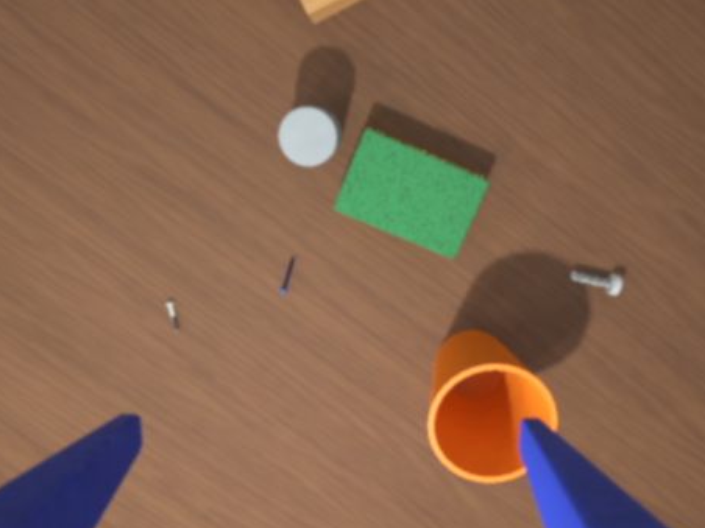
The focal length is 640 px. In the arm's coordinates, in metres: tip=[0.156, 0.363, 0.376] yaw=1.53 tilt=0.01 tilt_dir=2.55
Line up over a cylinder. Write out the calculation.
Cylinder: at (309, 136)
Where the gripper would land: (363, 216)
Offset right in the picture ≈ -0.030 m
Offset up in the picture ≈ 0.054 m
Picture right, in the arm's axes = (cos(yaw), sin(yaw)) = (cos(1.53), sin(1.53)) = (0.041, 0.999)
Picture up, in the arm's axes = (-sin(yaw), cos(yaw)) = (-0.999, 0.041)
Move = offset right · picture right + offset up · picture up = -0.030 · (0.041, 0.999) + 0.054 · (-0.999, 0.041) = (-0.055, -0.028) m
Goal = tip + move = (0.156, 0.363) + (-0.055, -0.028) = (0.101, 0.335) m
Distance to move = √((-0.055)² + (-0.028)²) = 0.062 m
Already lined up (within 0.02 m)? 0.062 ≥ 0.02, so no
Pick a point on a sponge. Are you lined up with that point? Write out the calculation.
Sponge: at (410, 193)
Where the gripper would land: (363, 216)
Offset right in the picture ≈ 0.030 m
Offset up in the picture ≈ 0.018 m
Picture right, in the arm's axes = (cos(yaw), sin(yaw)) = (cos(1.53), sin(1.53)) = (0.041, 0.999)
Picture up, in the arm's axes = (-sin(yaw), cos(yaw)) = (-0.999, 0.041)
Move = offset right · picture right + offset up · picture up = 0.030 · (0.041, 0.999) + 0.018 · (-0.999, 0.041) = (-0.017, 0.031) m
Goal = tip + move = (0.156, 0.363) + (-0.017, 0.031) = (0.139, 0.394) m
Distance to move = √((-0.017)² + 0.031²) = 0.035 m
Lined up (within 0.02 m)? 0.035 ≥ 0.02, so no
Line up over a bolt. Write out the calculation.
Bolt: at (287, 276)
Where the gripper would land: (363, 216)
Offset right in the picture ≈ -0.051 m
Offset up in the picture ≈ -0.042 m
Picture right, in the arm's axes = (cos(yaw), sin(yaw)) = (cos(1.53), sin(1.53)) = (0.041, 0.999)
Picture up, in the arm's axes = (-sin(yaw), cos(yaw)) = (-0.999, 0.041)
Move = offset right · picture right + offset up · picture up = -0.051 · (0.041, 0.999) + (-0.042) · (-0.999, 0.041) = (0.040, -0.053) m
Goal = tip + move = (0.156, 0.363) + (0.040, -0.053) = (0.196, 0.310) m
Distance to move = √(0.040² + (-0.053)²) = 0.066 m
Already lined up (within 0.02 m)? 0.066 ≥ 0.02, so no
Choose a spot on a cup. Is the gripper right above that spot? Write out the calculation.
Cup: at (482, 407)
Where the gripper would land: (363, 216)
Offset right in the picture ≈ 0.084 m
Offset up in the picture ≈ -0.131 m
Picture right, in the arm's axes = (cos(yaw), sin(yaw)) = (cos(1.53), sin(1.53)) = (0.041, 0.999)
Picture up, in the arm's axes = (-sin(yaw), cos(yaw)) = (-0.999, 0.041)
Move = offset right · picture right + offset up · picture up = 0.084 · (0.041, 0.999) + (-0.131) · (-0.999, 0.041) = (0.134, 0.079) m
Goal = tip + move = (0.156, 0.363) + (0.134, 0.079) = (0.290, 0.442) m
Distance to move = √(0.134² + 0.079²) = 0.156 m
Lined up (within 0.02 m)? 0.156 ≥ 0.02, so no
